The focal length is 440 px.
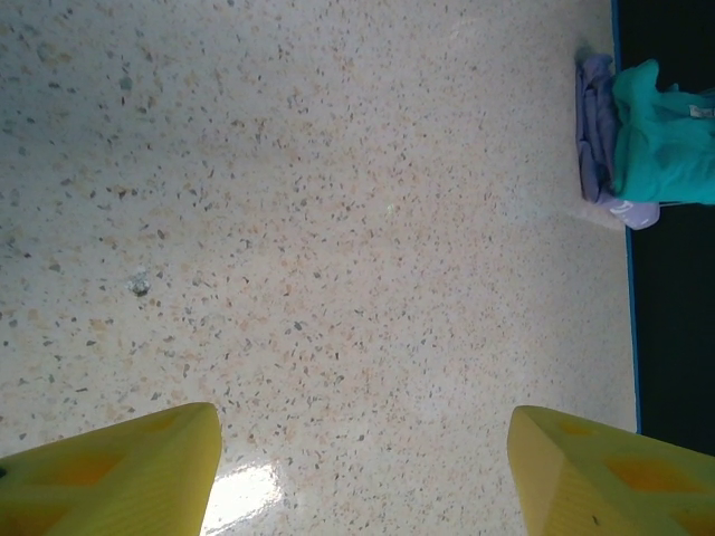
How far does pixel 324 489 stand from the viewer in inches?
8.22

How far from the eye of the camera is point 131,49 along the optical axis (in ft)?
0.505

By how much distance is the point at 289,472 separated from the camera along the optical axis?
0.640 feet

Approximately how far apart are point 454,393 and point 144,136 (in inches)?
9.26

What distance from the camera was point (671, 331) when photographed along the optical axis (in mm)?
625

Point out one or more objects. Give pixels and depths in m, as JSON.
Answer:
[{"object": "table", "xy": [335, 223], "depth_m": 0.221}]

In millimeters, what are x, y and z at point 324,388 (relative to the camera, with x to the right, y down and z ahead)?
(-16, 59, 211)

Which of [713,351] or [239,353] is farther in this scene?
[713,351]

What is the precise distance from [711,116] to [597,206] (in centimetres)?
13.4

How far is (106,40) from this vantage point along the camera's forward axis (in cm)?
14.8

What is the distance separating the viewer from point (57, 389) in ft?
0.443

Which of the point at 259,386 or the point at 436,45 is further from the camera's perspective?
the point at 436,45

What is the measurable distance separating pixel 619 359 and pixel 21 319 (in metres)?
0.630

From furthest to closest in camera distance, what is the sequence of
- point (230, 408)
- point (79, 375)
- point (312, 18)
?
point (312, 18) → point (230, 408) → point (79, 375)

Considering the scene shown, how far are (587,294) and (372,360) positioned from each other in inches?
13.83

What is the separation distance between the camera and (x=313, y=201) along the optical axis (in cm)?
21.0

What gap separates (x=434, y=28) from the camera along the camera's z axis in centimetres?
28.8

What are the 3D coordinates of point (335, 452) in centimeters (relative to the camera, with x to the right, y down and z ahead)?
(-1.1, 9.2, 21.5)
